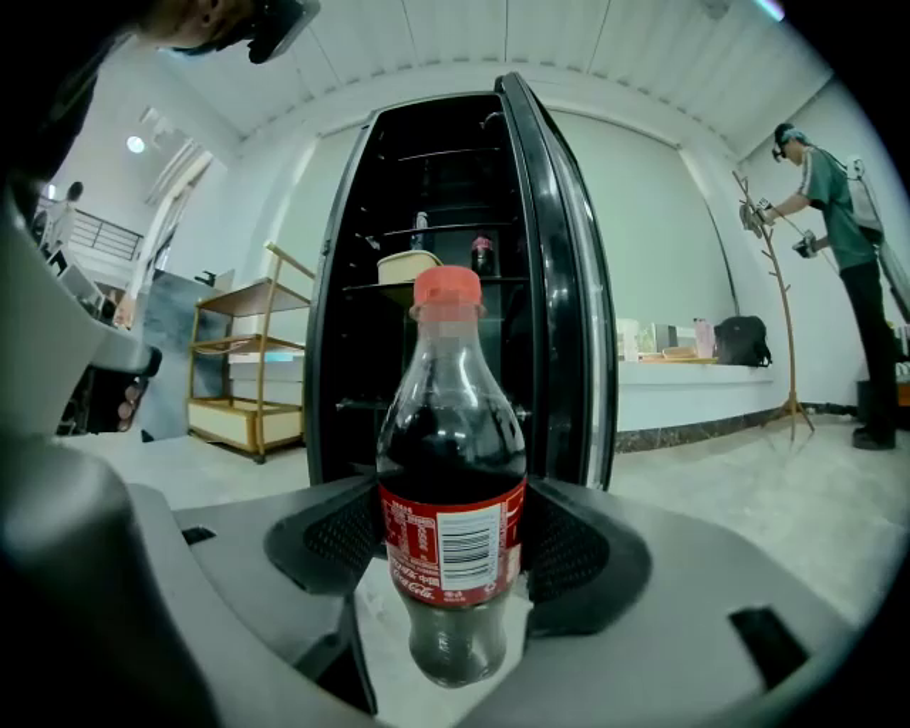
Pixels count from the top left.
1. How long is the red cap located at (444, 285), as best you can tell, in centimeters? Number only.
2.4
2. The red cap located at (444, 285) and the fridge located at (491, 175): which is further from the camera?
fridge
